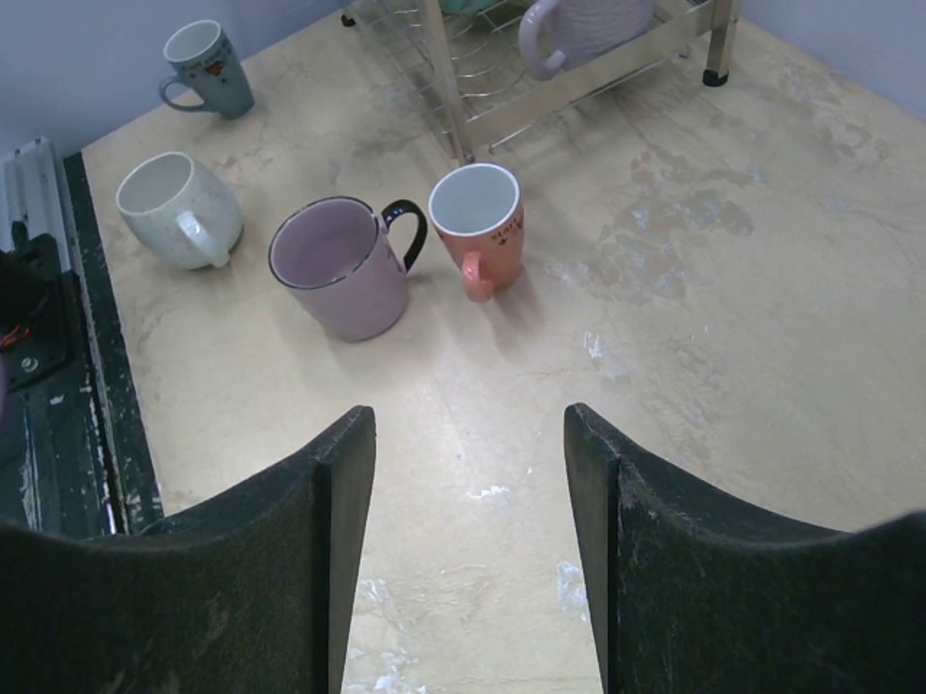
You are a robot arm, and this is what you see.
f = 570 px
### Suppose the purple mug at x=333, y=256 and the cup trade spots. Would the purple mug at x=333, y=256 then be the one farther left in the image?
no

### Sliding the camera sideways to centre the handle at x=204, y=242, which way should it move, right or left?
left

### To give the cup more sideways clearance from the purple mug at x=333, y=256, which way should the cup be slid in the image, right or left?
right

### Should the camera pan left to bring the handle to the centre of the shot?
yes

